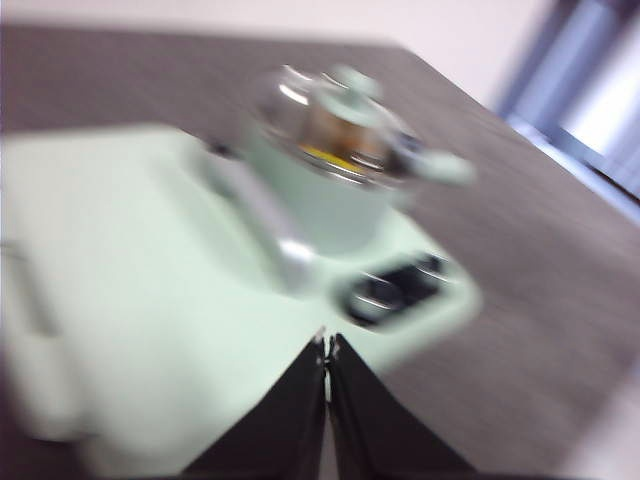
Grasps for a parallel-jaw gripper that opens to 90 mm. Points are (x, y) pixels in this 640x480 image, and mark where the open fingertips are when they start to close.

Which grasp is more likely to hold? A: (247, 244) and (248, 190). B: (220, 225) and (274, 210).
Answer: B

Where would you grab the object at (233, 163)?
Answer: [[200, 218], [313, 243]]

